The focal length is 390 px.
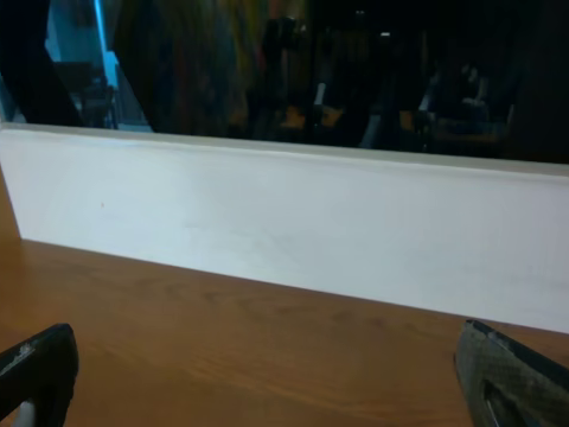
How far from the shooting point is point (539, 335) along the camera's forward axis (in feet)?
2.964

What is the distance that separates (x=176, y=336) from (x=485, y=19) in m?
0.906

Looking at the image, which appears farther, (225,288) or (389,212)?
(225,288)

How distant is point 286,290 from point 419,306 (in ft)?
1.103

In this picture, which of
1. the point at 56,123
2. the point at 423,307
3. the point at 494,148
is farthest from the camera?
the point at 56,123

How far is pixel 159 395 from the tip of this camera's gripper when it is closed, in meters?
0.728

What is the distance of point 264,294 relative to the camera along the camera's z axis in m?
1.005

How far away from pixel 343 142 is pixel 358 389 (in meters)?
0.528

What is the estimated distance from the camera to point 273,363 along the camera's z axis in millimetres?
797

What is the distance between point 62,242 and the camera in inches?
47.26

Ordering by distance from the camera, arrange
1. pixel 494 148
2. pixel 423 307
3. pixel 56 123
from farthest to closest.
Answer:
pixel 56 123
pixel 423 307
pixel 494 148

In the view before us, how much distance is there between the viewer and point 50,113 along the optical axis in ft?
3.465

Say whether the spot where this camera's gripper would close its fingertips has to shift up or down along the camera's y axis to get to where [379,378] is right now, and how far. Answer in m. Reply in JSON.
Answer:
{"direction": "down", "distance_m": 0.294}

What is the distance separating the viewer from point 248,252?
103.8 centimetres

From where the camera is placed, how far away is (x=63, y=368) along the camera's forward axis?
0.284ft

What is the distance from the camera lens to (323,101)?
0.879 meters

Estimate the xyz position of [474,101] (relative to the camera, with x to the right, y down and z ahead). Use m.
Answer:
(0.390, -0.230, 0.807)

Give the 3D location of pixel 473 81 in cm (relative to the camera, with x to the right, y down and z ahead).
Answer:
(38.0, -26.7, 79.2)

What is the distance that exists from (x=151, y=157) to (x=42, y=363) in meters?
0.980

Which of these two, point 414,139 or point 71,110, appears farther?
point 71,110

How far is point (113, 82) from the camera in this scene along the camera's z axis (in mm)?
976

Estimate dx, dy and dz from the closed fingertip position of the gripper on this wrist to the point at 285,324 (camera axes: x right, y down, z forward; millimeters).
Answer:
(6, 226, 813)

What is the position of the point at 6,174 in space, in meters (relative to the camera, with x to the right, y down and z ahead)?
(-0.865, -0.120, 1.142)

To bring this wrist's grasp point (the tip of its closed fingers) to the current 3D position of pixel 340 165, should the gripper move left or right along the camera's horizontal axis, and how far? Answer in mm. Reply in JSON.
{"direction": "right", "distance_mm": 132}

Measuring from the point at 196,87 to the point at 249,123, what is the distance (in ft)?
0.524

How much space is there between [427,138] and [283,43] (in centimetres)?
37.8

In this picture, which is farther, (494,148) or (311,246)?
(311,246)
